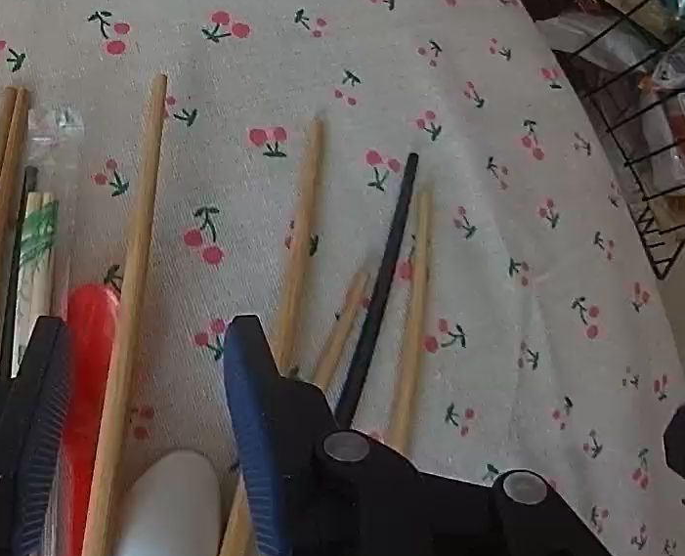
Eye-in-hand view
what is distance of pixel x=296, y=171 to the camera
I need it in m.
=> 0.202
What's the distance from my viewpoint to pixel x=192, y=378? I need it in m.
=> 0.175
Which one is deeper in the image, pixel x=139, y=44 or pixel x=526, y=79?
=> pixel x=526, y=79
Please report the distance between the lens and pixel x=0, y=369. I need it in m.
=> 0.148
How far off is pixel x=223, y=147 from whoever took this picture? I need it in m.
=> 0.192
